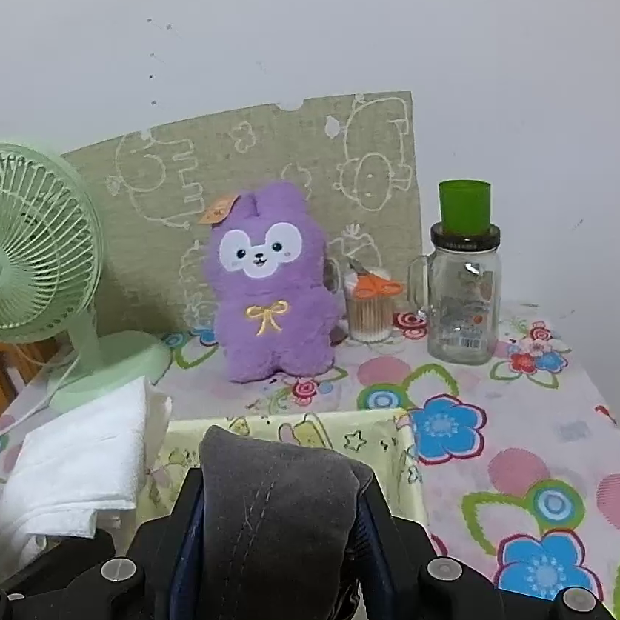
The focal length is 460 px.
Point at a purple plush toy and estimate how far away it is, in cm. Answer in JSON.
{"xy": [264, 266], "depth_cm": 46.7}
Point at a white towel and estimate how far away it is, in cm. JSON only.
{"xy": [79, 467], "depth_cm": 12.7}
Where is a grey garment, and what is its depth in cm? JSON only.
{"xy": [281, 507], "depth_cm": 9.5}
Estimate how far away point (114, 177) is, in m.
0.528
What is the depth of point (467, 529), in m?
0.290
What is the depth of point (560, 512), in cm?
28.0
